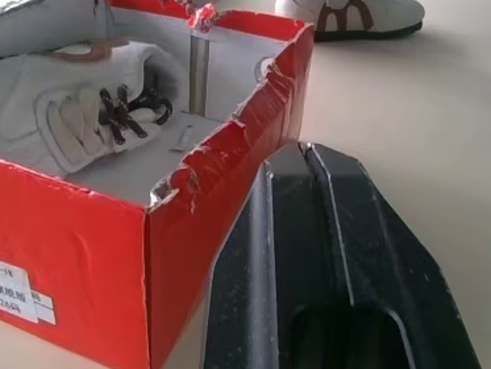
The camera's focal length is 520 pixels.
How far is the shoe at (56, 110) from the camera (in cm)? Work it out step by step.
Physical span ≈ 5.1 cm
Edges: (46, 52), (68, 173)
Span in pixels = √((68 − 46)² + (173 − 52)²) = 123 px
Distance = focal length × physical span ÷ span in pixels = 520 × 5.1 ÷ 123 = 21.6 cm
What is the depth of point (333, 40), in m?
0.442
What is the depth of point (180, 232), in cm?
13.5
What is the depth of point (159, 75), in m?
0.252
